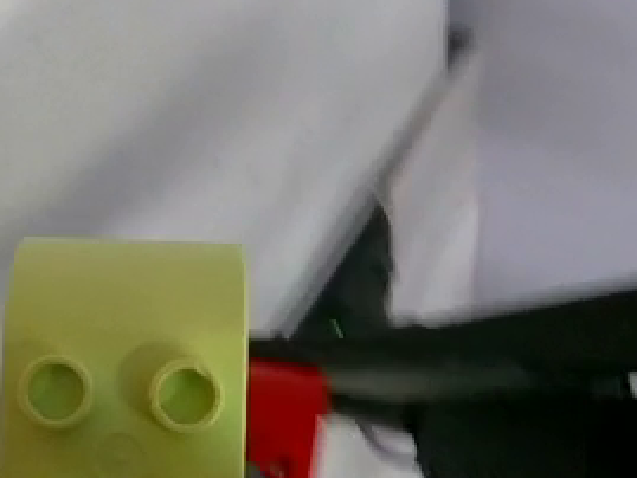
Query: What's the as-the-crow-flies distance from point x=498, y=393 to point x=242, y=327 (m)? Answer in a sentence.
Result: The distance separating point x=498, y=393 and point x=242, y=327 is roughly 0.135 meters.
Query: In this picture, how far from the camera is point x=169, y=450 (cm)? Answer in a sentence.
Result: Measured from the camera, point x=169, y=450 is 11.0 centimeters away.
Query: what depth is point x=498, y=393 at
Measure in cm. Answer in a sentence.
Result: From the lens, point x=498, y=393 is about 23.7 centimeters away.
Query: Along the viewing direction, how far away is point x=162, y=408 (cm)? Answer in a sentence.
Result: From where the picture was taken, point x=162, y=408 is about 10.9 centimeters away.
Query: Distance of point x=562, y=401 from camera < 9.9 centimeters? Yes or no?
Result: No.
